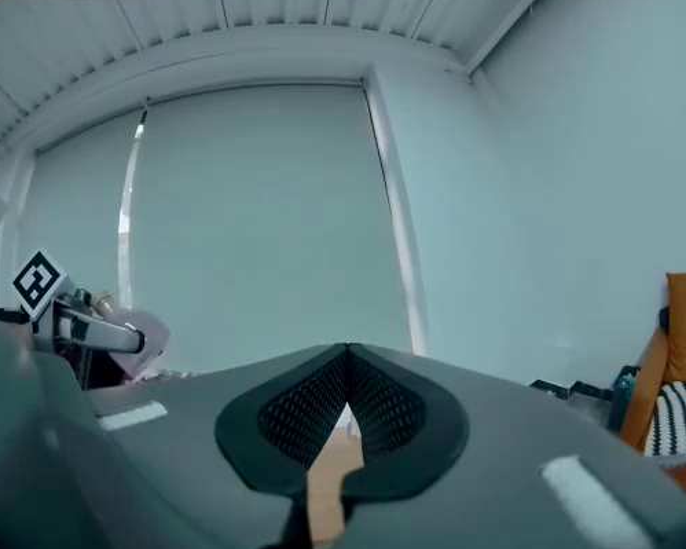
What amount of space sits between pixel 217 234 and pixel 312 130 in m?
0.877

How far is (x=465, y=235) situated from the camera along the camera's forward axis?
107.7 cm

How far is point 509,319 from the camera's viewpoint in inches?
44.32

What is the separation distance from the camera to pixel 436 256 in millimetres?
1036

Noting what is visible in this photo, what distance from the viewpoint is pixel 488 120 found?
119.0cm

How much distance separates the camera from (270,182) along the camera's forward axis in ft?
3.573

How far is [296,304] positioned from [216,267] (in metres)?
0.484

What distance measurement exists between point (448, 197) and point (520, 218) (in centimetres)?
67.6

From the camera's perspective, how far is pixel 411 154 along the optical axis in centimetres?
103.6

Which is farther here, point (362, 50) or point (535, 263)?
point (535, 263)

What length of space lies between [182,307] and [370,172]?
1.371 meters

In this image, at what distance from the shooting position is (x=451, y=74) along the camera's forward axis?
1.157 m

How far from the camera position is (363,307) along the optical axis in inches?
45.19

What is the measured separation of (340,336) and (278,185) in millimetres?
920

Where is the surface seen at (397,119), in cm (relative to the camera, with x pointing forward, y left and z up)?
(103.3, -34.0, 94.5)

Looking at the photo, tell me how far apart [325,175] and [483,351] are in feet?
4.636

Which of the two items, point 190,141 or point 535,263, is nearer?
point 190,141

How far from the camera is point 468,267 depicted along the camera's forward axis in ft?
3.518

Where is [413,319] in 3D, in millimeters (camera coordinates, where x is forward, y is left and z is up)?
(1145, -393, -263)

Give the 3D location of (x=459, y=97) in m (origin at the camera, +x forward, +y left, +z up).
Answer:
(1.150, -0.942, 1.381)
